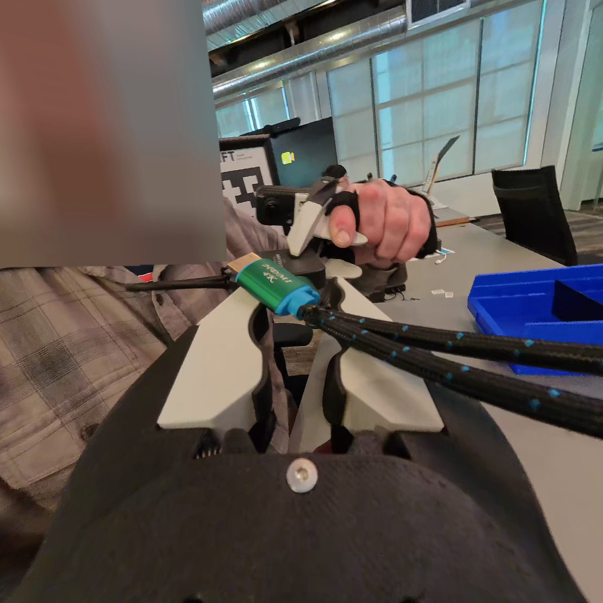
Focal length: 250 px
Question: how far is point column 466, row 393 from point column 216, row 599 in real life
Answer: The segment joining point column 216, row 599 and point column 466, row 393 has a length of 0.060 m.

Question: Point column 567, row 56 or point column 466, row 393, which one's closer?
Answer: Point column 466, row 393 and point column 567, row 56 differ in depth, and the closer of them is point column 466, row 393.

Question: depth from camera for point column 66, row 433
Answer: From the viewpoint of this photo, point column 66, row 433 is 0.220 m away.

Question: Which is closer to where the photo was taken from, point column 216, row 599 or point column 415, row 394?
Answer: Of point column 216, row 599 and point column 415, row 394, nearest the camera position is point column 216, row 599.

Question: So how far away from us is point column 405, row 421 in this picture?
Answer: The distance from the camera to point column 405, row 421 comes out to 0.064 m.

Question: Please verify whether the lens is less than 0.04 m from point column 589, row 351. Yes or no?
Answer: No.

